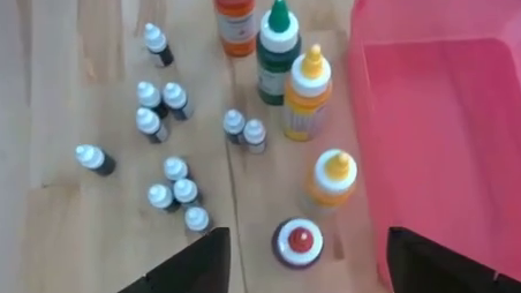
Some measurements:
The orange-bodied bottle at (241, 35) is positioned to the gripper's left.
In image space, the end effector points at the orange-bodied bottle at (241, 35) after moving up.
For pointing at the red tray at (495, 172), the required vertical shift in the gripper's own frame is down.
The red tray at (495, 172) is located 29.9 cm from the end effector's fingertips.
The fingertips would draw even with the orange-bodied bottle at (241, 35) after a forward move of 26.0 cm.
